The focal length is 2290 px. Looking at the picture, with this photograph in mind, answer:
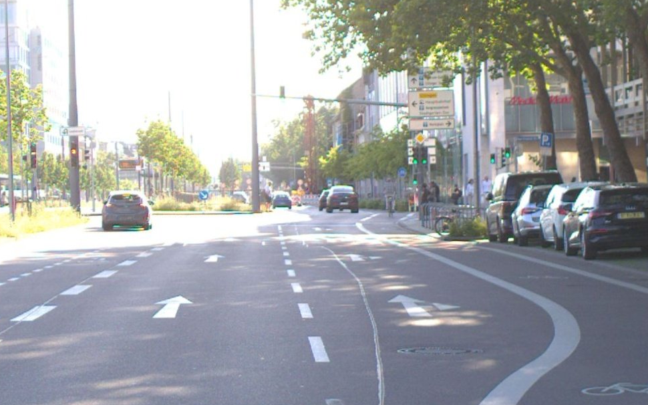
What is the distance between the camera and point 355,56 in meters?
78.8

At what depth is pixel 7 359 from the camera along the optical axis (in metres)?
20.3

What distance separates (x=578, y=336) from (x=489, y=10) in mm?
35000

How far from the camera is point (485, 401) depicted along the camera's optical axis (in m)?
16.5

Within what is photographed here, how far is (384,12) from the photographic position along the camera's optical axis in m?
67.1

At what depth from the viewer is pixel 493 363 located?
19.8m

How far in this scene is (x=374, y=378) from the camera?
18315mm

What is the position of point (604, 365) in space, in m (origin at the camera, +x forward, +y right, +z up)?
(19.67, 2.39, -1.38)

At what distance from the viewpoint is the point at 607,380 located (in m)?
18.1

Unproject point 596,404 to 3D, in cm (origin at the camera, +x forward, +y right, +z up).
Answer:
(1643, 194, -143)

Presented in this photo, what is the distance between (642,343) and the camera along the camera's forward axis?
22.1 m

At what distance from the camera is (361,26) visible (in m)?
77.2

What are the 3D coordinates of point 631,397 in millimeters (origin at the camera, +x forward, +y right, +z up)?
(16833, 2242, -1412)
